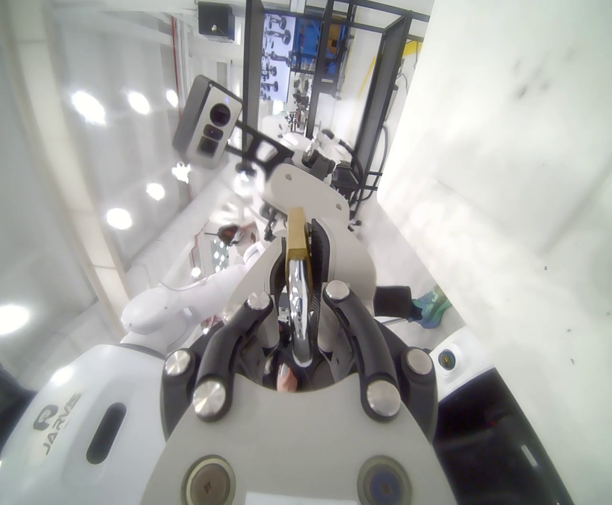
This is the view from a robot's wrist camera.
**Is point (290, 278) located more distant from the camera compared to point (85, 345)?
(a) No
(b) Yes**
a

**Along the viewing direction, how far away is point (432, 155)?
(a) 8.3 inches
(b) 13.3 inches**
b

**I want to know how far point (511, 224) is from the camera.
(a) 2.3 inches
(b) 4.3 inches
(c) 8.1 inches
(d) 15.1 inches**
c

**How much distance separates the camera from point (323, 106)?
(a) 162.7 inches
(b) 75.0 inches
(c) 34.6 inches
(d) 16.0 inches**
a

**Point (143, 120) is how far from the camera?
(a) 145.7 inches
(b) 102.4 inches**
a

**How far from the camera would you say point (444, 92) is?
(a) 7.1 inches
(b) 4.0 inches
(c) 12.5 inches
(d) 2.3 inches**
c

